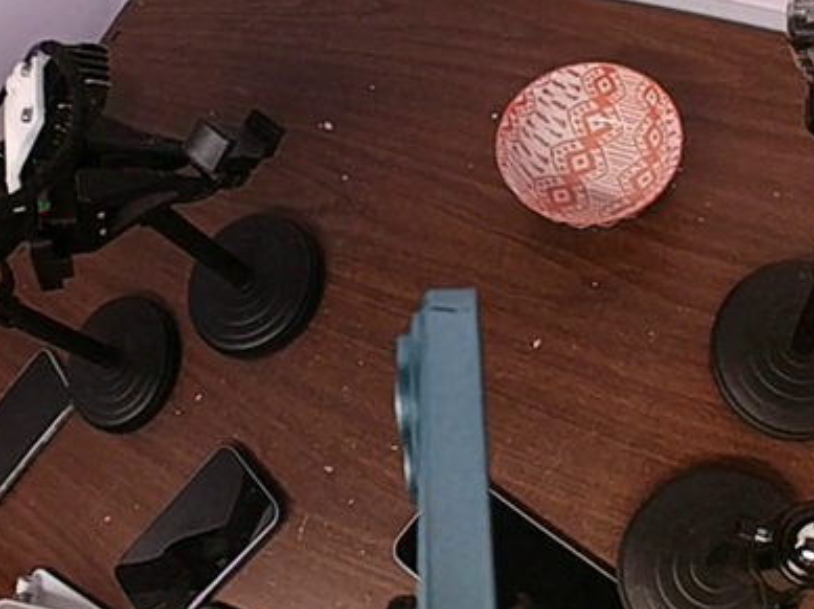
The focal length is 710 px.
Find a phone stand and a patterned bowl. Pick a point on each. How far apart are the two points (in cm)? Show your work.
Phone stand: at (714, 603), depth ≈ 33.3 cm
Patterned bowl: at (593, 132), depth ≈ 48.2 cm
Gap in the image plane ≈ 27.5 cm
Depth gap = 48.2 - 33.3 = 14.9 cm
Straight-line distance = √(gap in the image plane² + depth gap²) = √(27.5² + 14.9²) = 31.3 cm
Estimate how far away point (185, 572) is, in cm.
43.5
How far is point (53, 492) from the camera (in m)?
0.498
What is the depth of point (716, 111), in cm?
48.0
